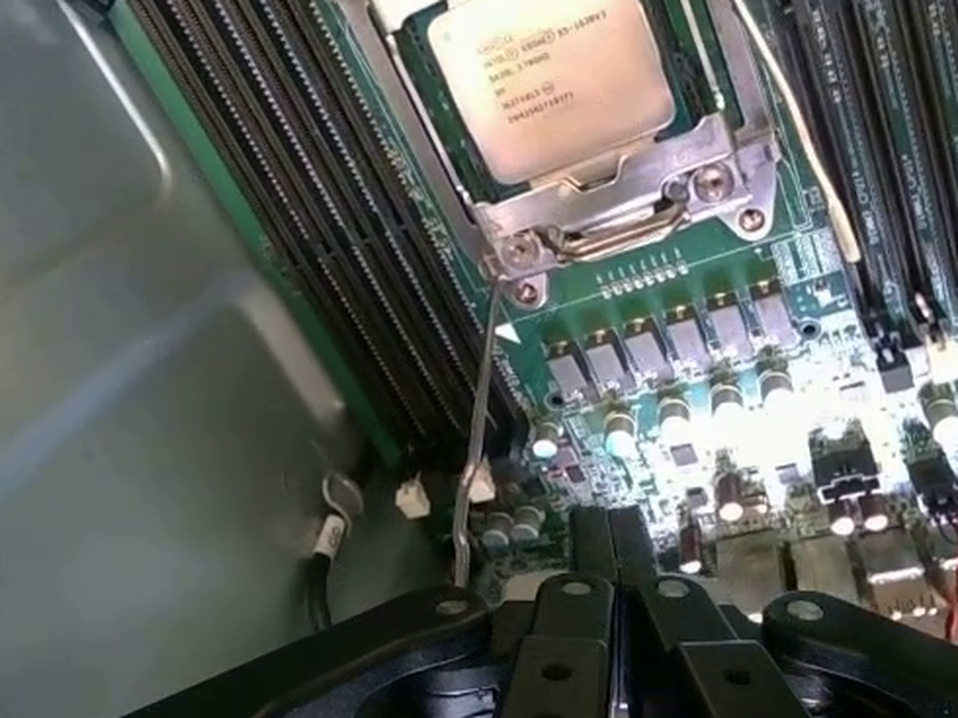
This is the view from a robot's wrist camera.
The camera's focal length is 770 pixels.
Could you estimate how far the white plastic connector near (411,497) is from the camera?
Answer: approx. 207 mm
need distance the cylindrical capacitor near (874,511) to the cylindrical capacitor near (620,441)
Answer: approx. 68 mm
